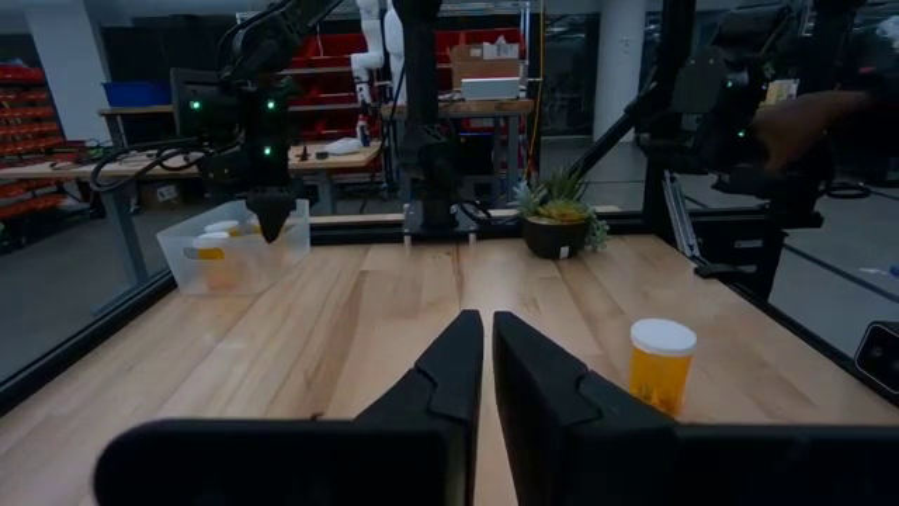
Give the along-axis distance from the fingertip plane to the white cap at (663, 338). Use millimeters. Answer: Still 200 millimeters.
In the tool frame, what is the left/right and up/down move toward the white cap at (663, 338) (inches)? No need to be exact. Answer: The gripper should go 6 inches to the right and 5 inches down.
